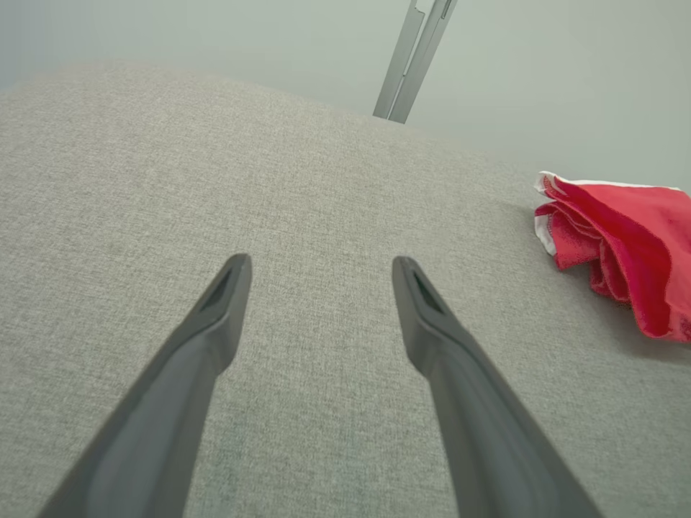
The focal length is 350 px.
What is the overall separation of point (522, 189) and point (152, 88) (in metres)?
0.390

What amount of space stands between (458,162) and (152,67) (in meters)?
0.362

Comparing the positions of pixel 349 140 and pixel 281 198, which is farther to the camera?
pixel 349 140

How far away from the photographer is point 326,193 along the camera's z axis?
26.6 cm

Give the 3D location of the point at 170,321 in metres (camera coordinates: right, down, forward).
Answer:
(-0.086, 0.031, 0.165)

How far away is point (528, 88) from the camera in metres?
0.710

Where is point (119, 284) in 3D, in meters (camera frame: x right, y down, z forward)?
(-0.116, 0.013, 0.169)

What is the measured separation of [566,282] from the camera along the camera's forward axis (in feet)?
0.899

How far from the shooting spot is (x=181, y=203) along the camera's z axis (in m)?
0.218

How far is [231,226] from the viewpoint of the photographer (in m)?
0.217

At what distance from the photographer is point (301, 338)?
181 millimetres

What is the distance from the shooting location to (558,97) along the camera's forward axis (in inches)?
28.41

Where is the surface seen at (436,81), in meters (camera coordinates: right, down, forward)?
(0.180, -0.354, 0.705)

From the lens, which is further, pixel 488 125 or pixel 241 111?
pixel 488 125

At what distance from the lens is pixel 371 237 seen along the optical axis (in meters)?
0.246

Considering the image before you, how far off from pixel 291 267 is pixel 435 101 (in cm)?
65.5

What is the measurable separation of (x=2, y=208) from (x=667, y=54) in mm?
997

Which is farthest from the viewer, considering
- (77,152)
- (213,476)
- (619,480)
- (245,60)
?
(245,60)

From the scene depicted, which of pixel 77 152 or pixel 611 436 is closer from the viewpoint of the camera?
pixel 611 436

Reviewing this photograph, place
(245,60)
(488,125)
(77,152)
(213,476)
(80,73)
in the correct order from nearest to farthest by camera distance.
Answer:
(213,476) → (77,152) → (80,73) → (245,60) → (488,125)

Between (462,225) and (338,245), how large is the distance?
113 millimetres

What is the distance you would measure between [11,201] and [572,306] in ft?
1.203

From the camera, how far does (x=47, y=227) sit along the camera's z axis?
0.178 m
